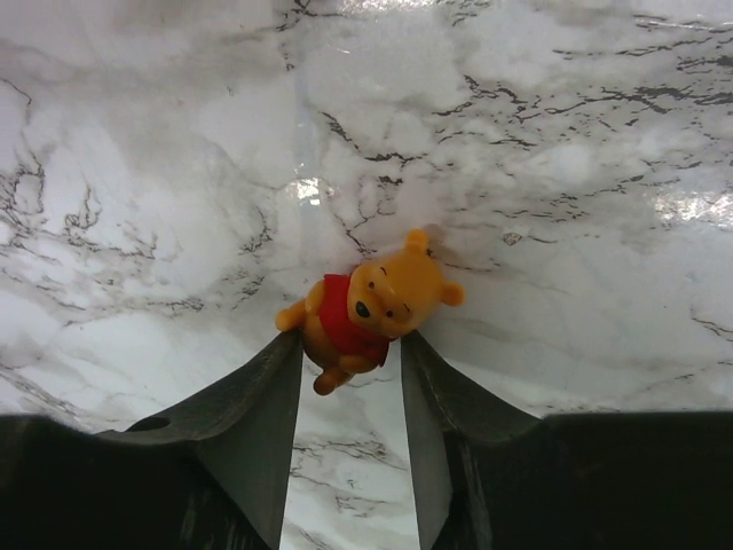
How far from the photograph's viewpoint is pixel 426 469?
8.1 centimetres

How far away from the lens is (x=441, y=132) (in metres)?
0.117

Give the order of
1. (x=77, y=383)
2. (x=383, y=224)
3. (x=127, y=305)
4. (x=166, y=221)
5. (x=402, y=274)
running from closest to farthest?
(x=402, y=274)
(x=383, y=224)
(x=166, y=221)
(x=127, y=305)
(x=77, y=383)

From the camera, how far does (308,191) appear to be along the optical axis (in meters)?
0.139

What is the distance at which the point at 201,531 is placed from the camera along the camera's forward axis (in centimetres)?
6.5

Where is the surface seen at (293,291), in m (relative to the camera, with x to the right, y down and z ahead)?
(-0.027, 0.005, 0.161)

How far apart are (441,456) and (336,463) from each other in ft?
0.503

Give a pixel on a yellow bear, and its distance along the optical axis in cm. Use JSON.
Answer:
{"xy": [378, 300], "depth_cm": 11.3}

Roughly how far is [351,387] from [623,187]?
115 mm

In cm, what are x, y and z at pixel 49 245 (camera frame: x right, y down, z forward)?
(-14.3, -1.4, 19.9)

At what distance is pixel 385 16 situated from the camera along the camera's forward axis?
108 millimetres

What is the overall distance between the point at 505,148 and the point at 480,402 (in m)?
0.065

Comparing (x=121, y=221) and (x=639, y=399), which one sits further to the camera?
(x=121, y=221)

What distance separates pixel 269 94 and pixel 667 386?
0.141 meters

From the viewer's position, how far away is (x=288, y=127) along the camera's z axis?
131mm

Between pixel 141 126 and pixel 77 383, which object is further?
pixel 77 383

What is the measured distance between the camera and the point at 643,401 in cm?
13.2

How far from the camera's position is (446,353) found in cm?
15.0
